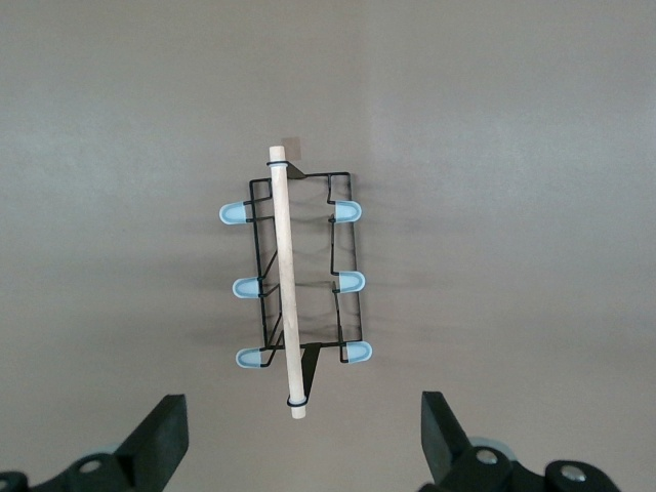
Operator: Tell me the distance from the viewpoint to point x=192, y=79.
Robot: 20 in from the camera.
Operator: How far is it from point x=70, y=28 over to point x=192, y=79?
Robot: Close to 7 in.
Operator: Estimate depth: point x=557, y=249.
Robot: Depth: 20 in.
